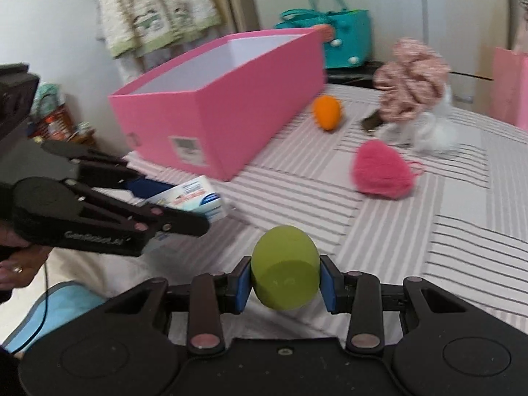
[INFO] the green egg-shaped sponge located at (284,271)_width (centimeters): 3.3
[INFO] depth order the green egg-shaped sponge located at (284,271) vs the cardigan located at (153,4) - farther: cardigan
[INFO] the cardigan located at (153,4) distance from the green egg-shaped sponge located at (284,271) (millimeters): 1275
